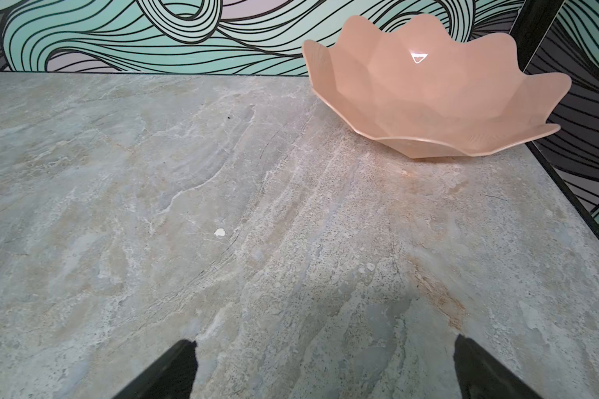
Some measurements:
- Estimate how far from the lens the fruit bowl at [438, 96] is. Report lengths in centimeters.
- 34.0 centimetres.
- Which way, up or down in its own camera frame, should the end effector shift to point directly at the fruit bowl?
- Up.
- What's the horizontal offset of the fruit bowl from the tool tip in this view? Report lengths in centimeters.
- Right: 15.3 centimetres.
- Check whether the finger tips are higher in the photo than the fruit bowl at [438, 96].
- No.
